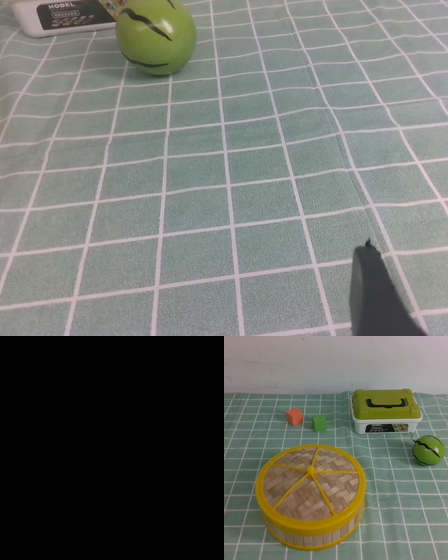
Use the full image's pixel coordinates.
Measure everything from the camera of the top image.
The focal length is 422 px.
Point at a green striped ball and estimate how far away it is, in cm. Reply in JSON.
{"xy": [155, 37], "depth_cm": 39.5}
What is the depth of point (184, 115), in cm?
39.0
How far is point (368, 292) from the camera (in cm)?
8.9
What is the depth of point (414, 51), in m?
0.45
